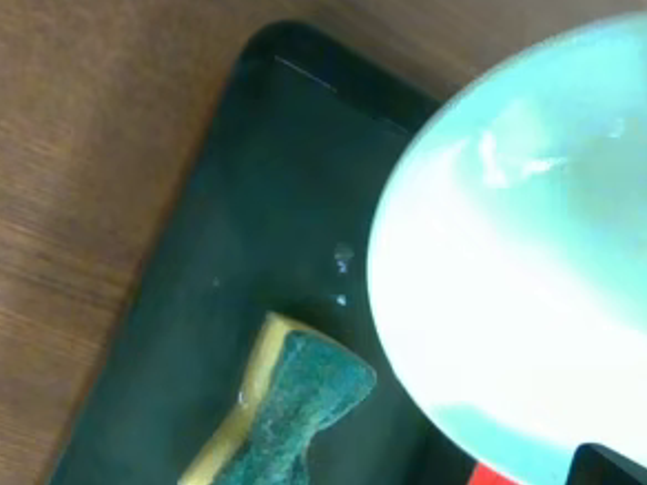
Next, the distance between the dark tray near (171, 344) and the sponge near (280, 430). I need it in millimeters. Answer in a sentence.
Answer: Measured in 3D, the distance from the dark tray near (171, 344) to the sponge near (280, 430) is 62 mm.
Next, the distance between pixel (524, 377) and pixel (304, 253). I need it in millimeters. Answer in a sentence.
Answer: Measured in 3D, the distance from pixel (524, 377) to pixel (304, 253) is 122 mm.
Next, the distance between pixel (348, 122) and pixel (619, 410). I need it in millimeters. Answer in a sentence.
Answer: Measured in 3D, the distance from pixel (348, 122) to pixel (619, 410) is 170 mm.
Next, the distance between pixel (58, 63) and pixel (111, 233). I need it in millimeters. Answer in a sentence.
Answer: Measured in 3D, the distance from pixel (58, 63) to pixel (111, 233) is 78 mm.
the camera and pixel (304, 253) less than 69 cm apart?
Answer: yes
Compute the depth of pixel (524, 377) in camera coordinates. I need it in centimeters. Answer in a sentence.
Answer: The camera is separated from pixel (524, 377) by 26.6 cm.
